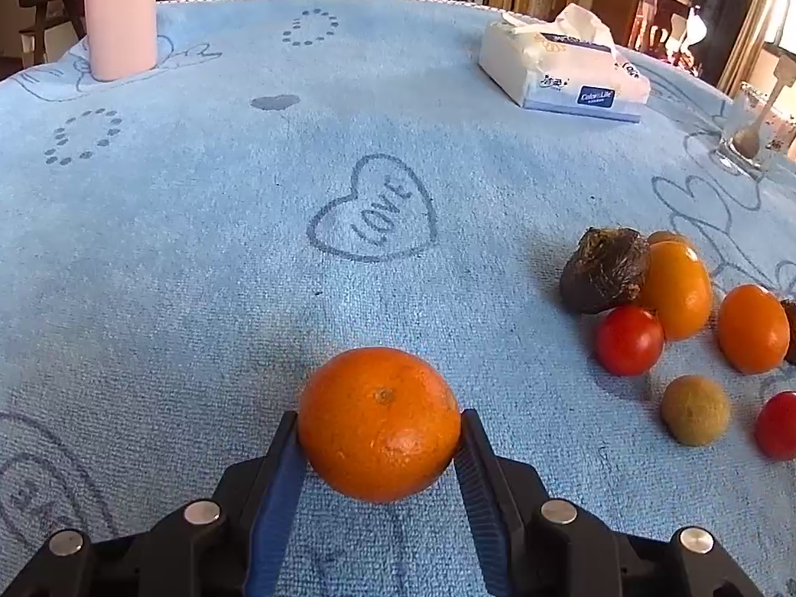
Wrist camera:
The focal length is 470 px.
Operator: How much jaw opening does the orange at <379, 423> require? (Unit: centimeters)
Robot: about 3.7 cm
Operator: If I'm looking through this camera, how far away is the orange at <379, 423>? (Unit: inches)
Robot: about 3.9 in
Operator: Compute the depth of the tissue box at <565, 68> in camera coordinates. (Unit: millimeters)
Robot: about 297 mm
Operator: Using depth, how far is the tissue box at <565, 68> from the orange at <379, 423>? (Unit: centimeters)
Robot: about 31.3 cm
